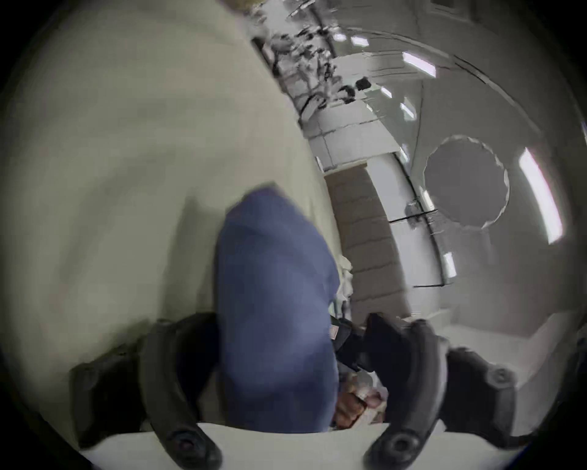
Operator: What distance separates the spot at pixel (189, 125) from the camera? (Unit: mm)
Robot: 100
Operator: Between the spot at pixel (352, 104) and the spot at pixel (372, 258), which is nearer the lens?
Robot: spot at pixel (372, 258)
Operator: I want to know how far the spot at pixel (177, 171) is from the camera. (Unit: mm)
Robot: 87
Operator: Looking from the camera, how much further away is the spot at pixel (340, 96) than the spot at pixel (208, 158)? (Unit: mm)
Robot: 1688
